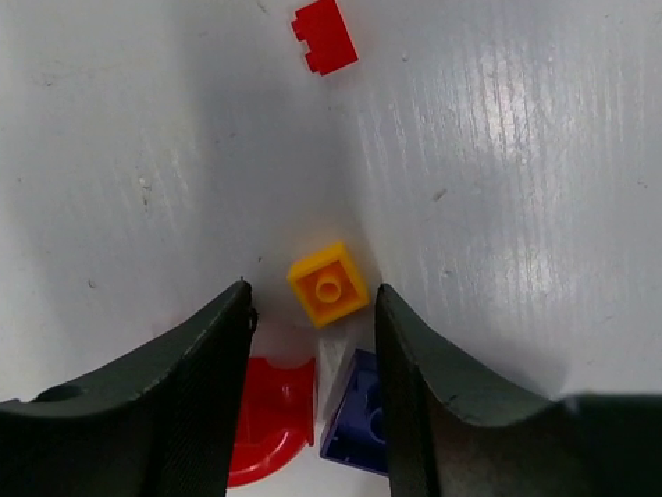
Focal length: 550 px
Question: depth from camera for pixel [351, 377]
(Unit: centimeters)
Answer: ~15.2 cm

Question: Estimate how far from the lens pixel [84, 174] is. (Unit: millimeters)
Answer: ~143 mm

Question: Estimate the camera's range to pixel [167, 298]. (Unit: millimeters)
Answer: ~154 mm

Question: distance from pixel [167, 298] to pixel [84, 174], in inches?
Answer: ~1.6 in

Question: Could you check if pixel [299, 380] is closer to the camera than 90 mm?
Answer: No

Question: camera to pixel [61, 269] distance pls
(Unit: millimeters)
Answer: ~152 mm

